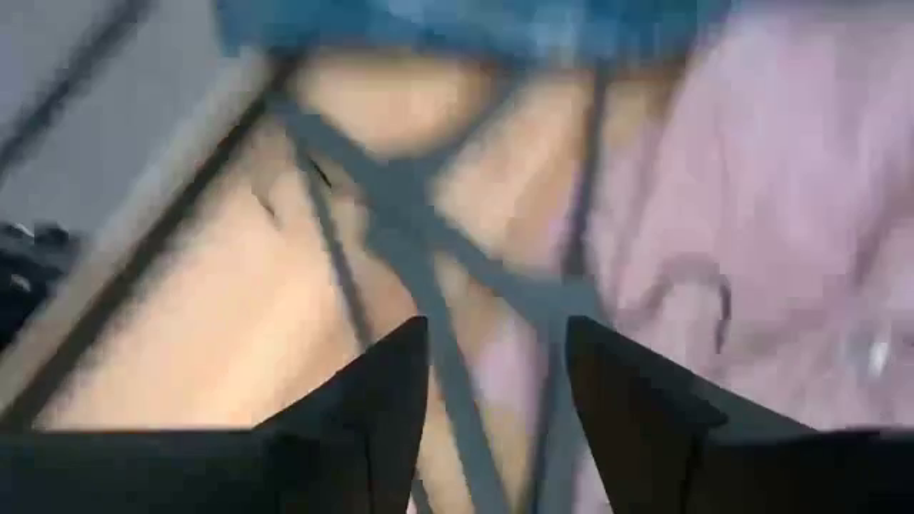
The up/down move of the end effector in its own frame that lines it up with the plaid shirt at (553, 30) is 4 inches up.
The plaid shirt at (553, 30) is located 11 inches from the end effector's fingertips.
